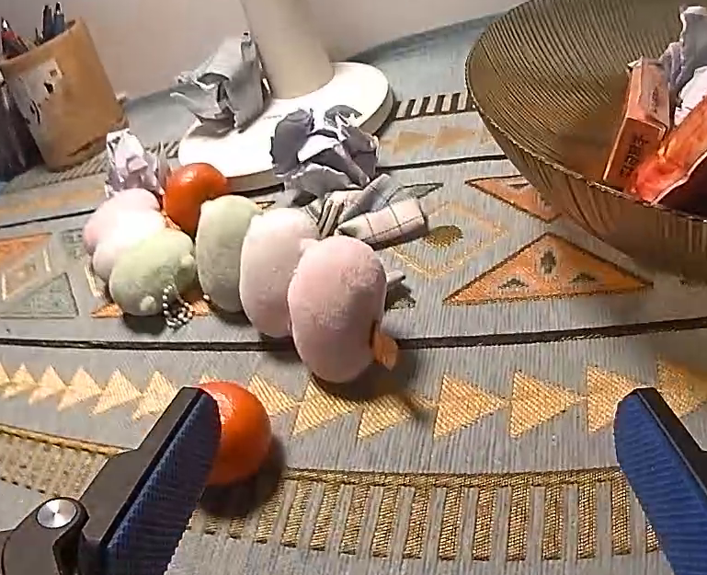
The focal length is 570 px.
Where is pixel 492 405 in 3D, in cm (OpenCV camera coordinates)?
(4.9, 4.3, 19.6)

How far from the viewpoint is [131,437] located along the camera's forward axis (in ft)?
0.762

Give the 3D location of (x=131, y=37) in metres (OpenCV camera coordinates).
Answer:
(-0.223, -0.237, 0.484)

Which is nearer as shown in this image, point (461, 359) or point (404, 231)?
point (461, 359)

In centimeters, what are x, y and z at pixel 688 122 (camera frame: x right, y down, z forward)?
(12.6, -6.1, 18.0)

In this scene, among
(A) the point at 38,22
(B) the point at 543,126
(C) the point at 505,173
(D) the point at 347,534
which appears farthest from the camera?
(A) the point at 38,22

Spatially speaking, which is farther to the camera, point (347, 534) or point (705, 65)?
point (705, 65)

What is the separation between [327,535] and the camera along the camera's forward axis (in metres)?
0.178

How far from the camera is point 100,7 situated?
465mm

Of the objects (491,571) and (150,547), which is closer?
(150,547)

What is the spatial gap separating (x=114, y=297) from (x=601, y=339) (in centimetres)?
23.7

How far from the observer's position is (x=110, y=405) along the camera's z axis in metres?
0.250

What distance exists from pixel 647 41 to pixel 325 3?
0.852 ft

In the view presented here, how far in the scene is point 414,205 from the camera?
0.906 feet

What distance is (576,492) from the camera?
162 mm

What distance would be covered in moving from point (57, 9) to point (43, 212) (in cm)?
18.2

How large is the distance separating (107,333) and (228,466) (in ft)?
0.472

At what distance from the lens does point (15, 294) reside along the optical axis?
13.88 inches

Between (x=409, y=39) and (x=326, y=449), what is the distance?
0.353 meters

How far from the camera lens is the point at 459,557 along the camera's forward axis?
0.160 metres

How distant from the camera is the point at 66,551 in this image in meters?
0.068

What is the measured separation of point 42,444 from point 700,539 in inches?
10.71

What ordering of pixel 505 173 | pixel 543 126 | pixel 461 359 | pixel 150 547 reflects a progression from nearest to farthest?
pixel 150 547
pixel 461 359
pixel 543 126
pixel 505 173
